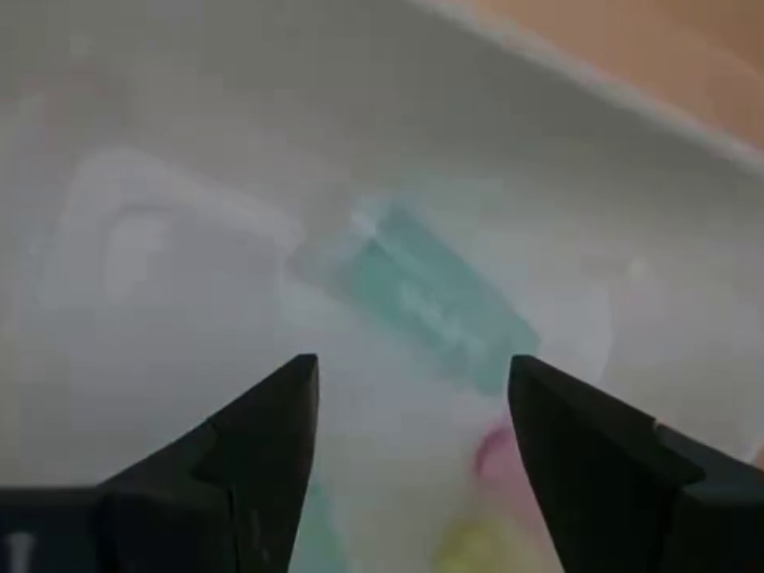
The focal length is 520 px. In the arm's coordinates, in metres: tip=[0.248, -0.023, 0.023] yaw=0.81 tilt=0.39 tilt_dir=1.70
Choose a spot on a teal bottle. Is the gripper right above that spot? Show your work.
Teal bottle: at (424, 295)
Where the gripper would land: (378, 341)
Offset right in the picture ≈ 0.014 m
Offset up in the picture ≈ 0.013 m
Picture right, in the arm's axes = (cos(yaw), sin(yaw)) = (cos(0.81), sin(0.81)) = (0.689, 0.724)
Picture up, in the arm's axes = (-sin(yaw), cos(yaw)) = (-0.724, 0.689)
Move = offset right * picture right + offset up * picture up = 0.014 * (0.689, 0.724) + 0.013 * (-0.724, 0.689) = (0.000, 0.019) m
Target = tip + move = (0.248, -0.023) + (0.000, 0.019) = (0.248, -0.004) m
Distance to move = sqrt(0.000^2 + 0.019^2) = 0.019 m
Lined up (within 0.02 m)? 0.019 < 0.02, so yes
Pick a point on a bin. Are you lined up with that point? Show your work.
Bin: at (187, 96)
Where the gripper would land: (378, 341)
Offset right in the picture ≈ -0.050 m
Offset up in the picture ≈ 0.064 m
Picture right, in the arm's axes = (cos(yaw), sin(yaw)) = (cos(0.81), sin(0.81)) = (0.689, 0.724)
Picture up, in the arm's axes = (-sin(yaw), cos(yaw)) = (-0.724, 0.689)
Move = offset right * picture right + offset up * picture up = -0.050 * (0.689, 0.724) + 0.064 * (-0.724, 0.689) = (-0.081, 0.008) m
Target = tip + move = (0.248, -0.023) + (-0.081, 0.008) = (0.167, -0.015) m
Distance to move = sqrt((-0.081)^2 + 0.008^2) = 0.081 m
Lined up (within 0.02 m)? 0.081 >= 0.02, so no
